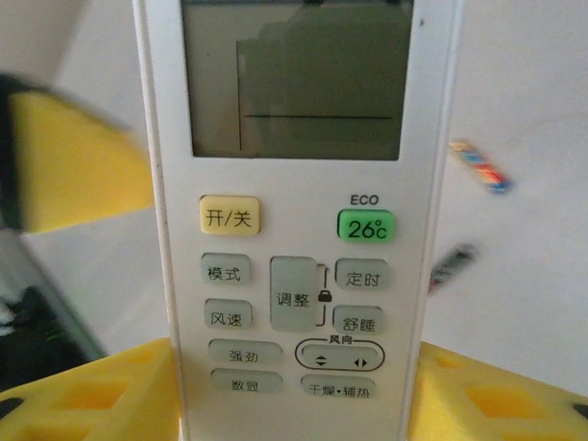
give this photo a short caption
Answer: air conditioner remote between yellow gripper fingers
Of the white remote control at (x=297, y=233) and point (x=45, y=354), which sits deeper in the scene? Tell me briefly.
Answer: Point (x=45, y=354) is further.
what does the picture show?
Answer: a white remote with a blank screen and chinese-labelled buttons is seen close up near yellow gripper parts, with a couple of small blurry items on a pale surface behind it.
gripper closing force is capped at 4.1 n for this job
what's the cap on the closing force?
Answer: the closing force is capped at 4.1 n.
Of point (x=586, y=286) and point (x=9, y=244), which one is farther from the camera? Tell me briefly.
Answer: Point (x=9, y=244), I'd say.
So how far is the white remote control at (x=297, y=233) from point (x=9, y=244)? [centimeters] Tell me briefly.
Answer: About 62.1 cm, straight-line.
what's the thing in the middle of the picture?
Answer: it's a white air conditioner remote with chinese labels on its buttons.
